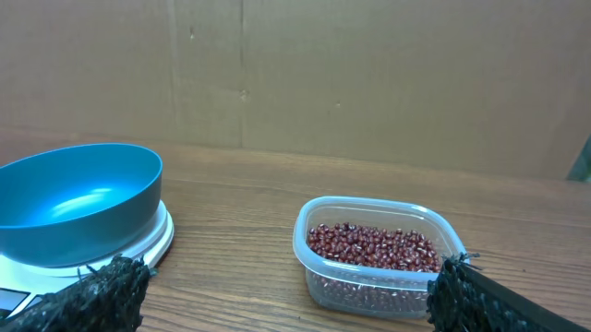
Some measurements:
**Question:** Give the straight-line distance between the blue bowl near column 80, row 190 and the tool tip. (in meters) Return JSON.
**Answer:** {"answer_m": 0.382}

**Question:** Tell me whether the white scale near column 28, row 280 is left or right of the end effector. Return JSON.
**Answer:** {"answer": "left"}

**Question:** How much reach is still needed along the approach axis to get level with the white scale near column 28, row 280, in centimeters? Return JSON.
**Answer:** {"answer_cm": 13.6}

